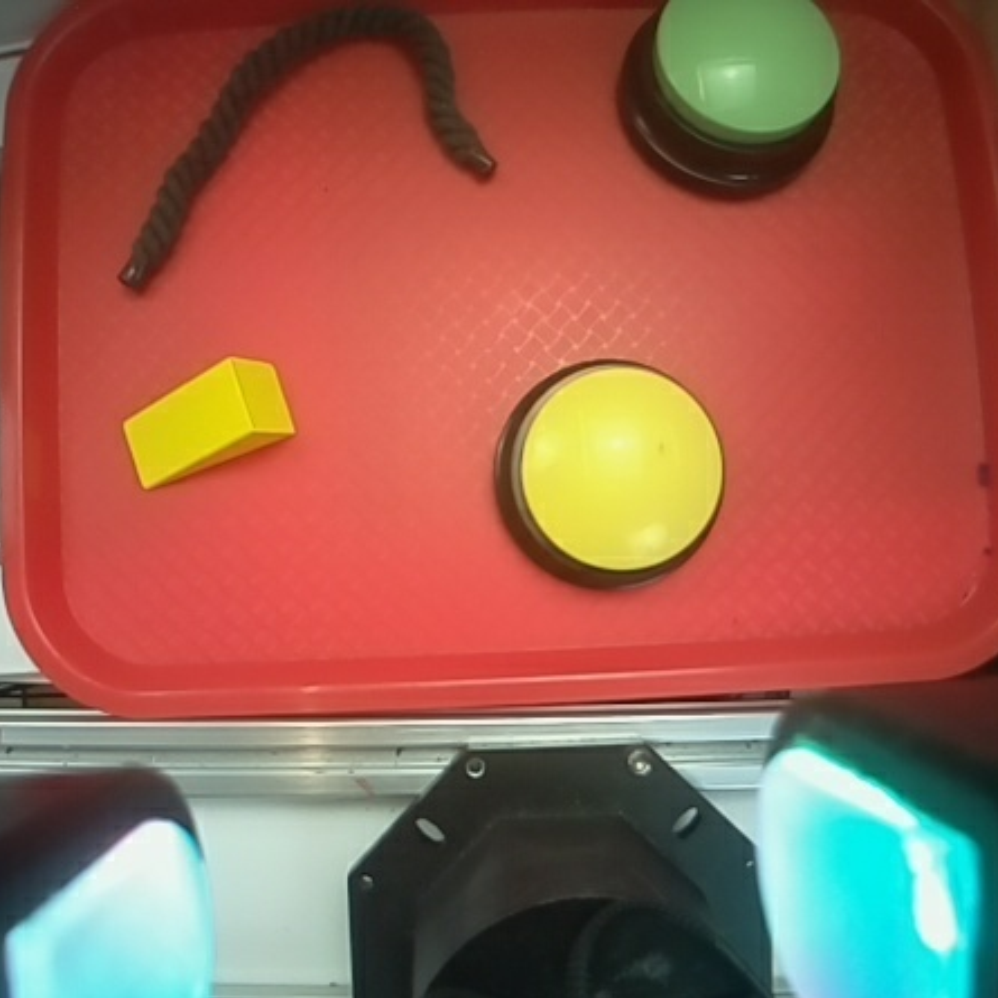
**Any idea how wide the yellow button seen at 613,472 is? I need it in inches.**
Approximately 3 inches.

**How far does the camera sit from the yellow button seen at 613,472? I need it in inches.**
Approximately 11 inches.

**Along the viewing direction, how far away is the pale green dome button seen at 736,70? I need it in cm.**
Approximately 28 centimetres.

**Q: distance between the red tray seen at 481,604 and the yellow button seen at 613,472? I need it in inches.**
Approximately 3 inches.

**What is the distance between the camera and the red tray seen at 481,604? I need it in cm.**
Approximately 30 centimetres.

